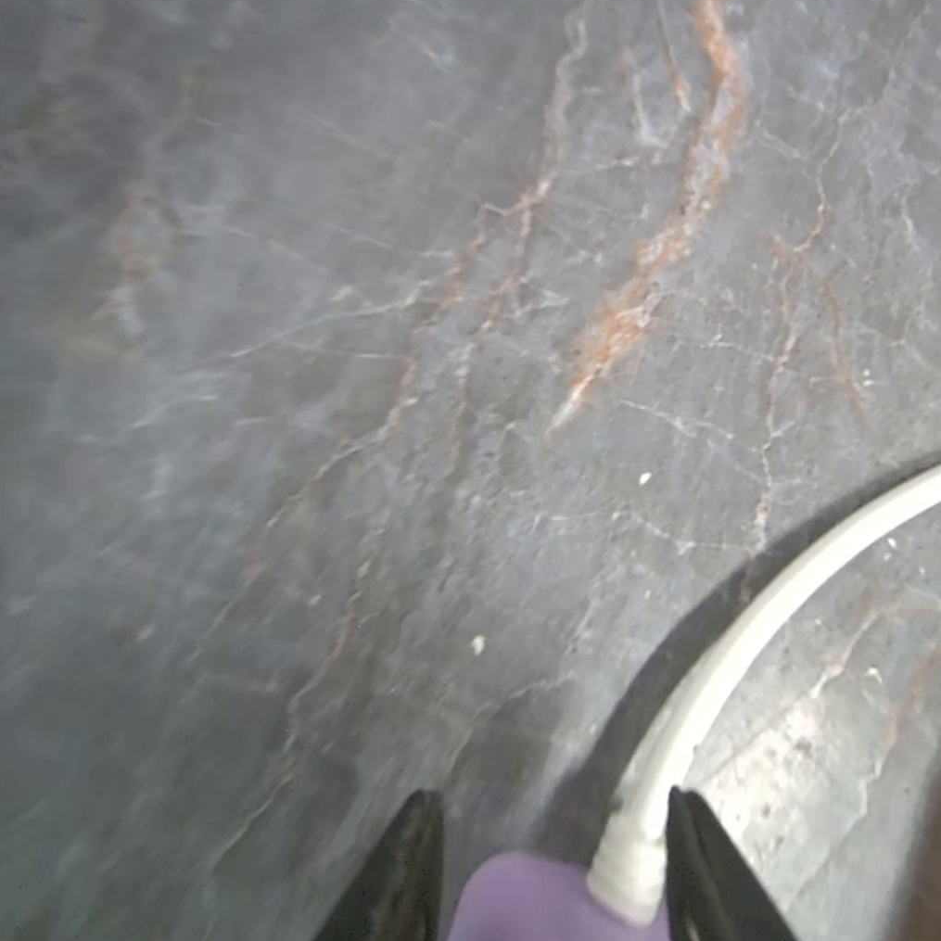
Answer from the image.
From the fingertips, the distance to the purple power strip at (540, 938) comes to 1.3 inches.
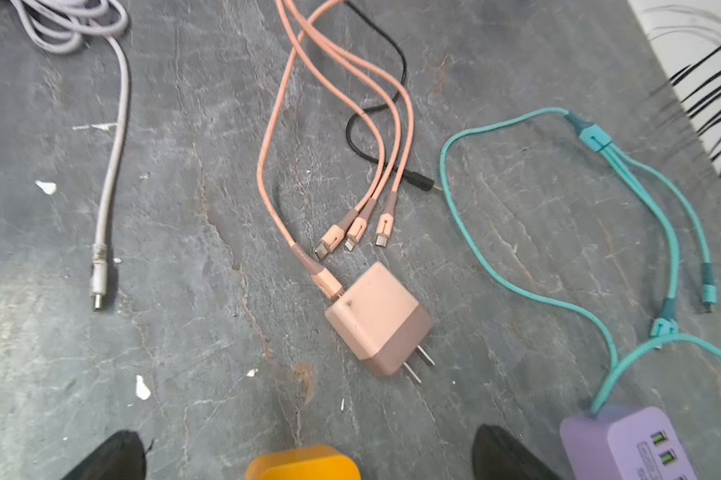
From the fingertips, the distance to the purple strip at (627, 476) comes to 8.2 inches.
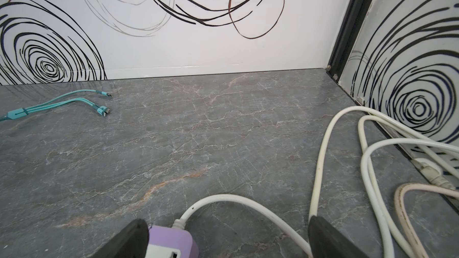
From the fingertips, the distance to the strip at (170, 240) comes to 3.4 inches.
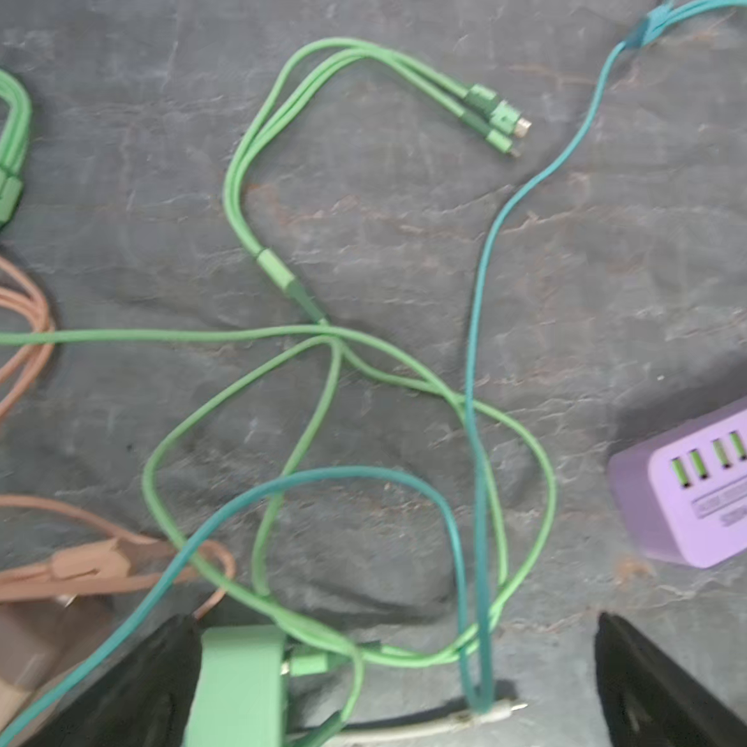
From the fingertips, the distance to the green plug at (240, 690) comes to 3.9 inches.
